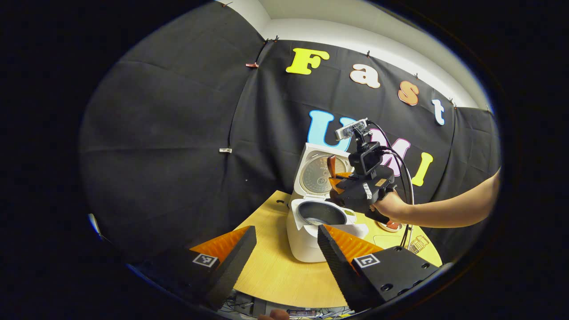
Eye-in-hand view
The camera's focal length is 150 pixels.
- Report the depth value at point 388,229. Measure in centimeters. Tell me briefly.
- Measured from the camera, point 388,229 is 59.8 centimeters away.
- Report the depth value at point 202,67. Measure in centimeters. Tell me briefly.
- Measured from the camera, point 202,67 is 47.1 centimeters away.
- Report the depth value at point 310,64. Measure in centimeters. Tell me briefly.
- Measured from the camera, point 310,64 is 76.4 centimeters away.
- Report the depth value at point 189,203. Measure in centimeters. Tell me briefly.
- Measured from the camera, point 189,203 is 68.9 centimeters away.
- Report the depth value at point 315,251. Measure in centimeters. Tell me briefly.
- Measured from the camera, point 315,251 is 33.8 centimeters away.
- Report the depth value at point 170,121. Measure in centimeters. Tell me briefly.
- Measured from the camera, point 170,121 is 46.0 centimeters away.
